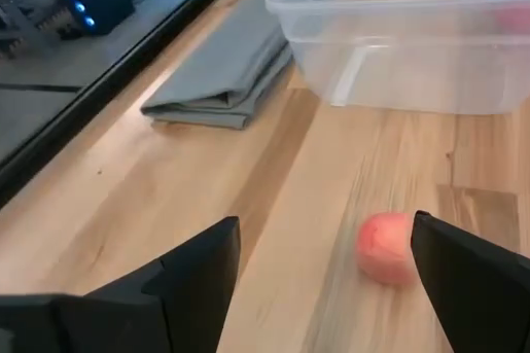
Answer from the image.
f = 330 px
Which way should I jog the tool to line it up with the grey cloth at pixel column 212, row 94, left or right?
Left
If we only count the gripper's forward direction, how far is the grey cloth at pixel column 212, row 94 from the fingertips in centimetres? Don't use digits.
Seventeen centimetres
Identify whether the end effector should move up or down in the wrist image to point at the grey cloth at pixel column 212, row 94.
Up
